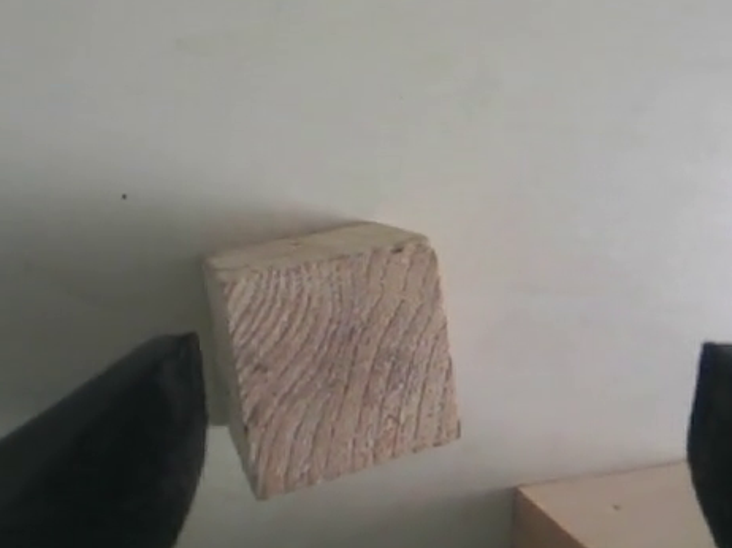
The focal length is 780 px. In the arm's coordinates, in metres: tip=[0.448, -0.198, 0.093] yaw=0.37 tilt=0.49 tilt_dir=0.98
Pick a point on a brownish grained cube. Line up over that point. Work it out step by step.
Brownish grained cube: pixel (335, 365)
Where the gripper would land: (351, 310)
Error right in the image: about -0.005 m
Error up in the image: about -0.012 m
Image right, in the arm's axes = (cos(yaw), sin(yaw)) = (cos(0.37), sin(0.37)) = (0.932, 0.362)
Image up, in the arm's axes = (-sin(yaw), cos(yaw)) = (-0.362, 0.932)
Move = error right * image right + error up * image up = -0.005 * (0.932, 0.362) + (-0.012) * (-0.362, 0.932) = (0.000, -0.013) m
Target = tip + move = (0.448, -0.198) + (0.000, -0.013) = (0.448, -0.211) m
Distance to move = sqrt(0.000^2 + (-0.013)^2) = 0.013 m
Lined up before the move (within 0.02 m)? 0.013 < 0.02, so yes
